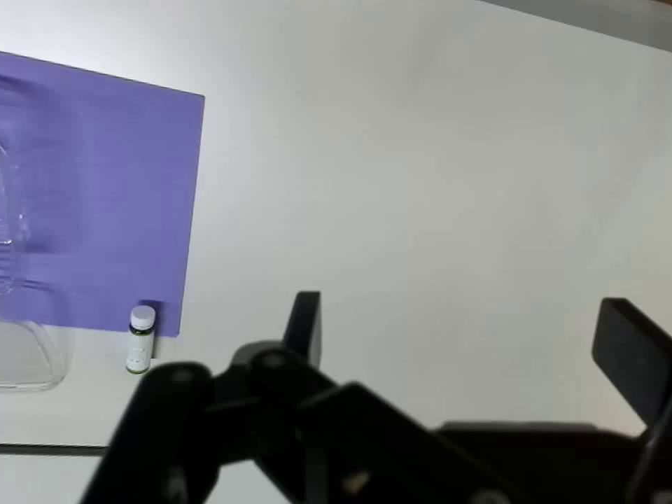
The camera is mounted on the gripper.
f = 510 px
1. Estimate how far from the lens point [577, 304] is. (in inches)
Roughly 24.3 in from the viewpoint.
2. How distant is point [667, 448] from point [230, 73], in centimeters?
It comes to 41.4 cm.
